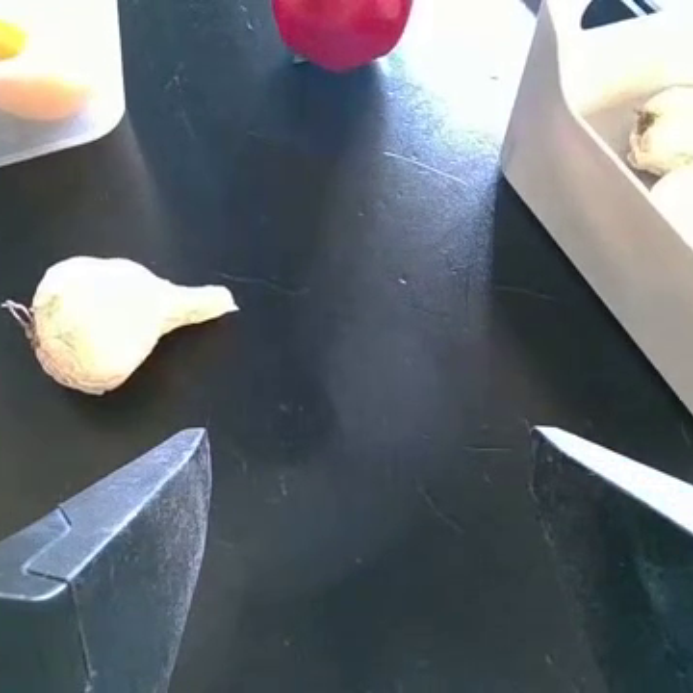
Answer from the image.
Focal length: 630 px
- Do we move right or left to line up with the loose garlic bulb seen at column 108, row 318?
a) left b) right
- a
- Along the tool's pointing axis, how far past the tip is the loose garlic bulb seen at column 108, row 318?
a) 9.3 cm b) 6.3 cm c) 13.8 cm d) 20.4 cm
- a
